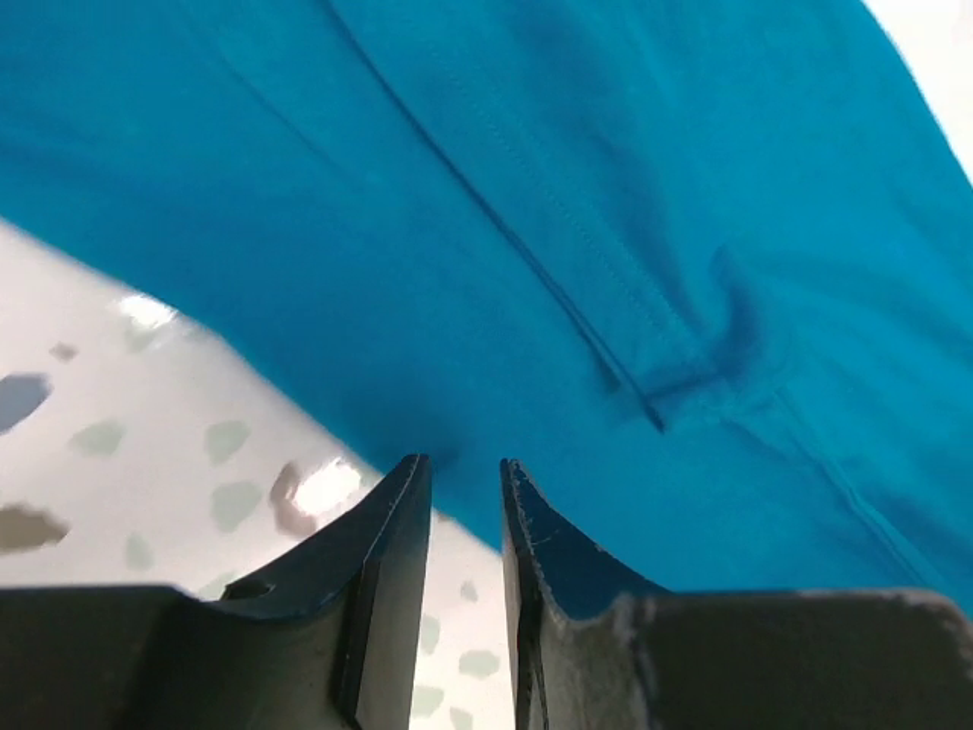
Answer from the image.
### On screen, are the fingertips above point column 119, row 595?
Yes.

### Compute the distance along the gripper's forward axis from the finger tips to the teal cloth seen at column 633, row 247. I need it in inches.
In the gripper's forward direction, the gap from the tips to the teal cloth seen at column 633, row 247 measures 2.8 inches.

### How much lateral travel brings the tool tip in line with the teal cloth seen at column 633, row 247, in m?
The left/right gap between the gripper fingers and the teal cloth seen at column 633, row 247 measures 0.052 meters right.

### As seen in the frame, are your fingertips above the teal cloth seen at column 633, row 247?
No.

